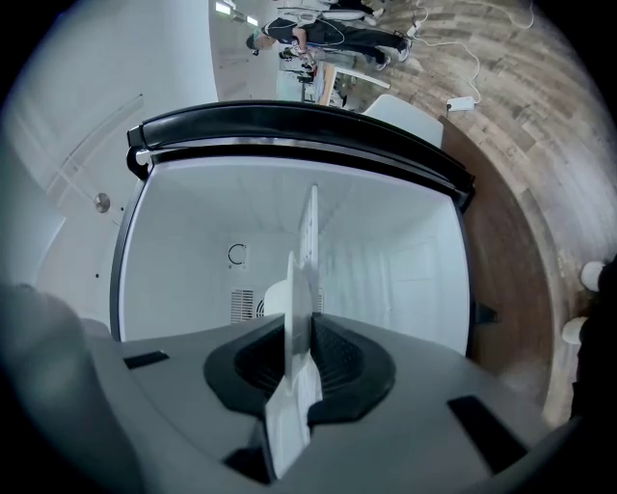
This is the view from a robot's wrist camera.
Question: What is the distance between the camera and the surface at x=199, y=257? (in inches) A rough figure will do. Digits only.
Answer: 8

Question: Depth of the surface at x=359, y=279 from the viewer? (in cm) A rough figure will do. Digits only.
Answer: 33

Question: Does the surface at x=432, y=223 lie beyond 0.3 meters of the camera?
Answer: No.

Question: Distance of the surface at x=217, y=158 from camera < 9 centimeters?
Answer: No.

